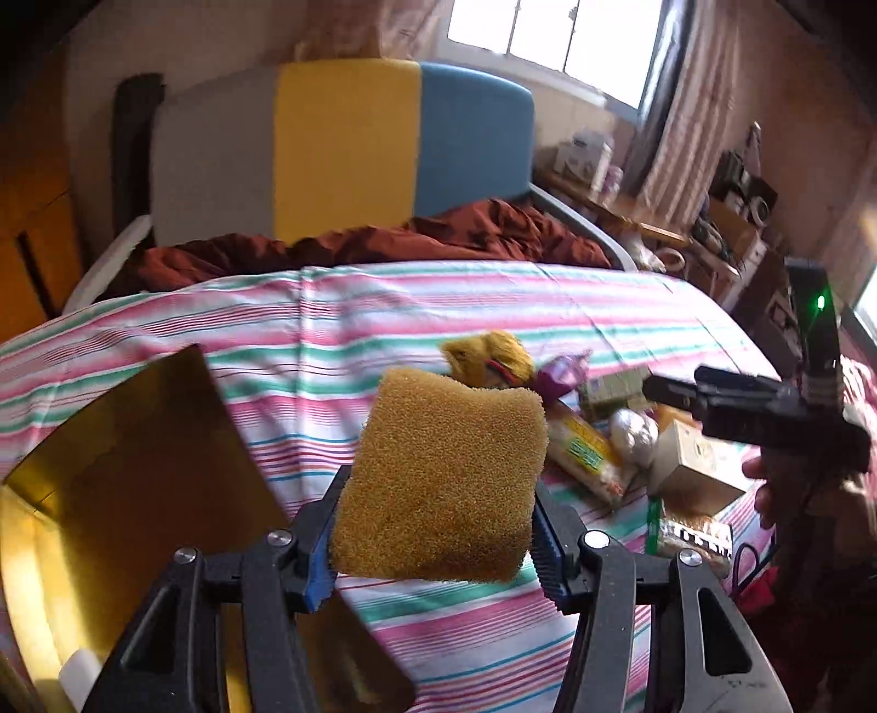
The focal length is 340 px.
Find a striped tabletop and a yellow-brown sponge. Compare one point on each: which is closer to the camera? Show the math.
Striped tabletop: at (340, 328), depth ≈ 32.7 cm
Yellow-brown sponge: at (444, 483), depth ≈ 9.3 cm
Compare the depths: 9.3 < 32.7
Answer: yellow-brown sponge
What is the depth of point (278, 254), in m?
0.411
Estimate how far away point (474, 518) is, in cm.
8.7
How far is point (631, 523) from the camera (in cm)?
22.2
